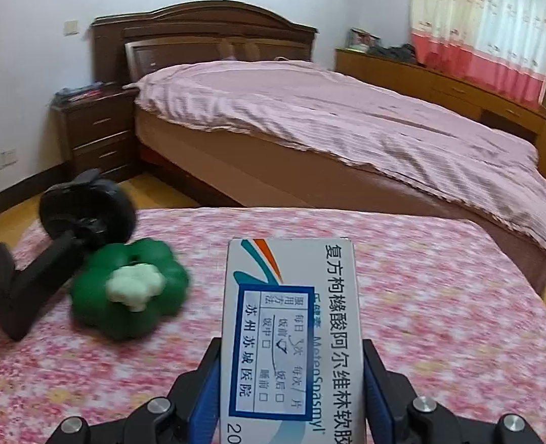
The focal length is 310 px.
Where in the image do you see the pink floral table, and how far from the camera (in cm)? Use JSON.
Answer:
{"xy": [452, 311], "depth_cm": 21.9}

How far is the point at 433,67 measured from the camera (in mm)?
2636

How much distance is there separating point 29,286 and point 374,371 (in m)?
0.226

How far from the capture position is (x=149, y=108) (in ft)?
4.570

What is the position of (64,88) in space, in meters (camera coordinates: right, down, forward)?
(-1.213, -0.818, 1.398)

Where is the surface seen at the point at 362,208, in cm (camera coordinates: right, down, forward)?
(24.1, -4.0, 82.8)

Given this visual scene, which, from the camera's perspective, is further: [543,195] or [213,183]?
[213,183]

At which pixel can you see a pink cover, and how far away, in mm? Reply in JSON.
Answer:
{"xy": [350, 134], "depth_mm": 910}

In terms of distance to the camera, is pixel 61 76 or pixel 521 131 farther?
pixel 521 131

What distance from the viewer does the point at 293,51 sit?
8.332 ft

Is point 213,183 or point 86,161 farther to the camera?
point 86,161

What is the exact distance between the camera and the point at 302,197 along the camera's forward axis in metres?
0.956

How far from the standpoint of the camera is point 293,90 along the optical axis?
1537 millimetres

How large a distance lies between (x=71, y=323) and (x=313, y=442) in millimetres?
197

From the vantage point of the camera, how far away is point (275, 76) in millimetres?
1795

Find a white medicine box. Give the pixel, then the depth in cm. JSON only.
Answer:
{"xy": [292, 336], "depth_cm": 9.9}

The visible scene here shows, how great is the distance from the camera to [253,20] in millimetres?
2125

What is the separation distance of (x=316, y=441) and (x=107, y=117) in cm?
170.7

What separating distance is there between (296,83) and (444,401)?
1.840 metres

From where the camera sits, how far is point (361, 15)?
305.2cm
